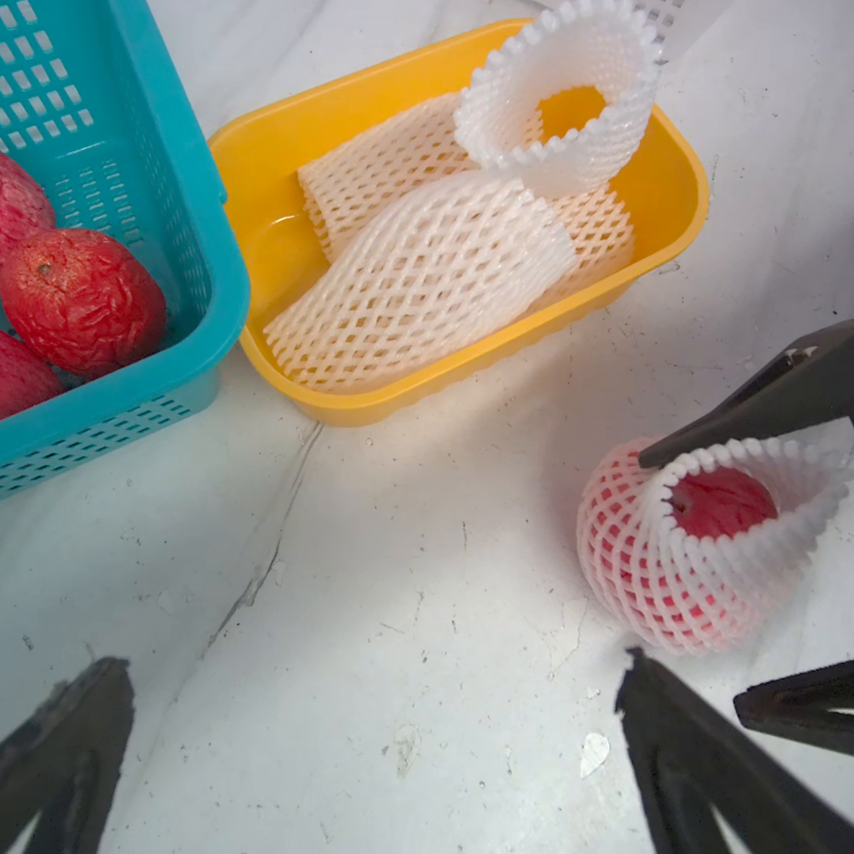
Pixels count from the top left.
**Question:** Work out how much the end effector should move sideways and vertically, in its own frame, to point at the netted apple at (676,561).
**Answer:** 0.109 m to the right, then 0.044 m down.

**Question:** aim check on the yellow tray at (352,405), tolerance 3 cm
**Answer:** Yes.

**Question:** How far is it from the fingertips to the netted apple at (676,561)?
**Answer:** Roughly 0.142 m.

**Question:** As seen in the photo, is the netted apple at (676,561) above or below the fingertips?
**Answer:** Above.

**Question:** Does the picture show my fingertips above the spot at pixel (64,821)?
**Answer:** Yes.

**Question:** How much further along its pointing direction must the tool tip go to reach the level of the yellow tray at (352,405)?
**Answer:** Roughly 0.121 m.

